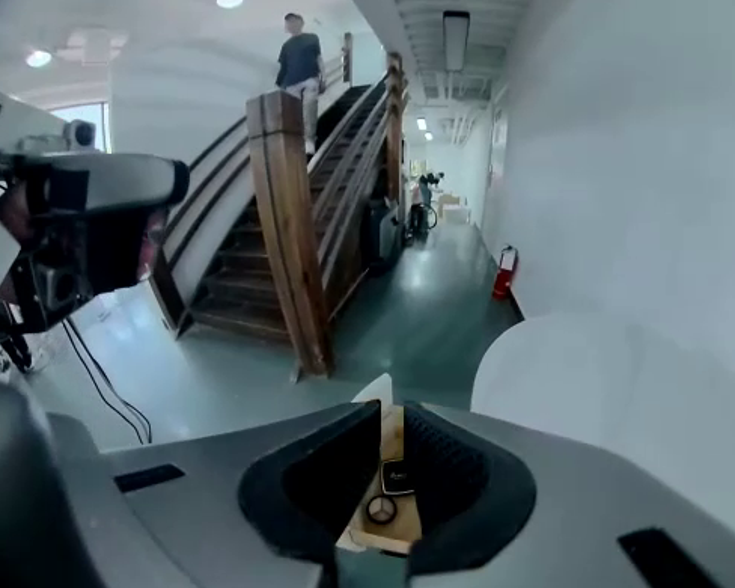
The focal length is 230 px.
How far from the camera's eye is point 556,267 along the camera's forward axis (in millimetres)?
967

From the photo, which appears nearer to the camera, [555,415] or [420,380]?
[555,415]

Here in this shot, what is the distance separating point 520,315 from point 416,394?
0.980 meters

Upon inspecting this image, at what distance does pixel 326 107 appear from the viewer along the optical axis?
2.994 metres

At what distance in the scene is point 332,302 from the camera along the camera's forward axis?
158.9cm

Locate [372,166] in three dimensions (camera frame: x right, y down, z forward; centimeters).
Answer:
(3.3, -123.5, 203.1)

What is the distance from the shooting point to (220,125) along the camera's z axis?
66.24 inches

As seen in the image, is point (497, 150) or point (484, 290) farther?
point (497, 150)

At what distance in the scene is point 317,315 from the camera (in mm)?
1071

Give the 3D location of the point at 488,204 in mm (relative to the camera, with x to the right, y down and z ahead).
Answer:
(1731, -1307, 2863)

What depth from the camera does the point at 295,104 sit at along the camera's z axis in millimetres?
670

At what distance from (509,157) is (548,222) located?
1284 millimetres

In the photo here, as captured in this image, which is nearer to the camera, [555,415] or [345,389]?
[555,415]

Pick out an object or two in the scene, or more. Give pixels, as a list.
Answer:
- makeup [389, 478]

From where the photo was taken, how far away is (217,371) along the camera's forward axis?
1289 mm

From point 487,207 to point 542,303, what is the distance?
2412 mm

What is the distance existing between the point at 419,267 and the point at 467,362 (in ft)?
4.461

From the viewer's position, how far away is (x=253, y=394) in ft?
3.792
